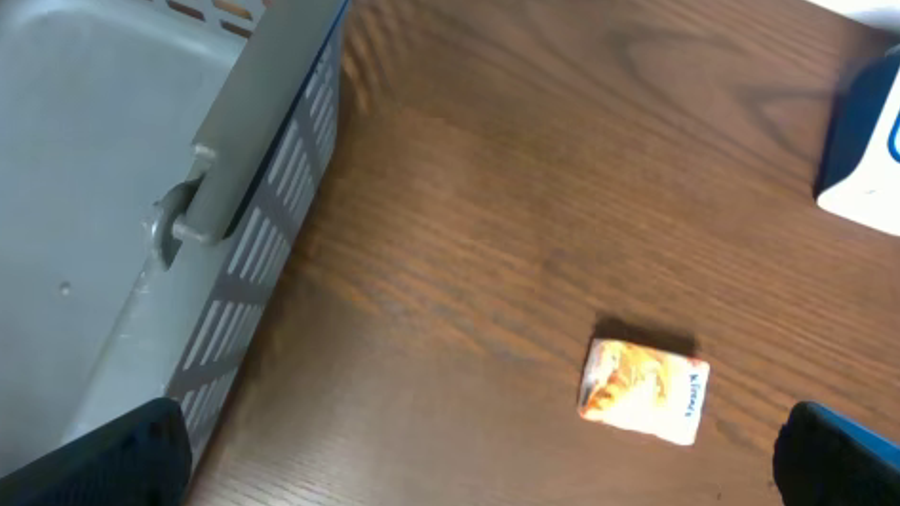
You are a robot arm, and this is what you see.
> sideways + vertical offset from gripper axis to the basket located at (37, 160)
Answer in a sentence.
Aligning the claw with the basket located at (37, 160) in the gripper frame takes 28.0 cm to the left and 6.6 cm down.
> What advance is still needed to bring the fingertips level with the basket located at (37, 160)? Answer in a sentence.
The forward offset of the basket located at (37, 160) from the gripper's fingertips along the approach axis is 29.2 cm.
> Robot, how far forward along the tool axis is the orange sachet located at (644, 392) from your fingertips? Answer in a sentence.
The forward offset of the orange sachet located at (644, 392) from the gripper's fingertips along the approach axis is 23.0 cm.
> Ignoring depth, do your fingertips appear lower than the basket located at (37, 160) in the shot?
Yes.
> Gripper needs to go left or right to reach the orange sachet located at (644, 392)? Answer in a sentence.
To reach the orange sachet located at (644, 392), the hand has to go right.
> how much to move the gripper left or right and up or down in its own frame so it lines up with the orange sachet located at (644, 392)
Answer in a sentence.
To center the orange sachet located at (644, 392) on the tool axis, the gripper moves 10.4 cm to the right and 19.7 cm down.
